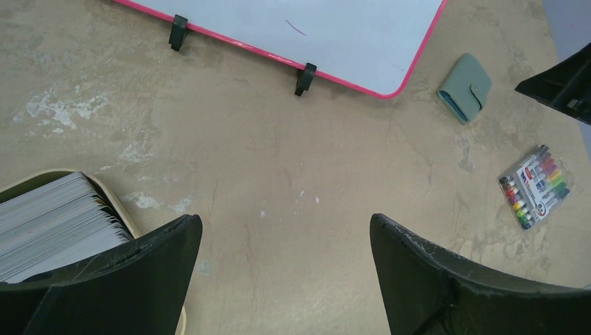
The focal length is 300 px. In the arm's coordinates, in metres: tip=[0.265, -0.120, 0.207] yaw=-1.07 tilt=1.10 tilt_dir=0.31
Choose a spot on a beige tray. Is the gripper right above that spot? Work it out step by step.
Beige tray: pixel (42, 178)
Going straight down, the gripper lands at: (229, 232)
Offset right in the picture ≈ -0.160 m
Offset up in the picture ≈ 0.039 m
Picture right, in the arm's axes = (cos(yaw), sin(yaw)) = (cos(-1.07), sin(-1.07)) = (0.480, -0.877)
Picture up, in the arm's axes = (-sin(yaw), cos(yaw)) = (0.877, 0.480)
Move = offset right · picture right + offset up · picture up = -0.160 · (0.480, -0.877) + 0.039 · (0.877, 0.480) = (-0.043, 0.159) m
Goal = tip + move = (0.265, -0.120) + (-0.043, 0.159) = (0.222, 0.039) m
Distance to move = √((-0.043)² + 0.159²) = 0.165 m
Lined up (within 0.02 m)? 0.165 ≥ 0.02, so no
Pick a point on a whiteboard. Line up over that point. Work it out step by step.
Whiteboard: pixel (359, 38)
Going straight down, the gripper lands at: (229, 232)
Offset right in the picture ≈ 0.125 m
Offset up in the picture ≈ 0.219 m
Picture right, in the arm's axes = (cos(yaw), sin(yaw)) = (cos(-1.07), sin(-1.07)) = (0.480, -0.877)
Picture up, in the arm's axes = (-sin(yaw), cos(yaw)) = (0.877, 0.480)
Move = offset right · picture right + offset up · picture up = 0.125 · (0.480, -0.877) + 0.219 · (0.877, 0.480) = (0.252, -0.005) m
Goal = tip + move = (0.265, -0.120) + (0.252, -0.005) = (0.517, -0.125) m
Distance to move = √(0.252² + (-0.005)²) = 0.252 m
Lined up before the move (within 0.02 m)? 0.252 ≥ 0.02, so no
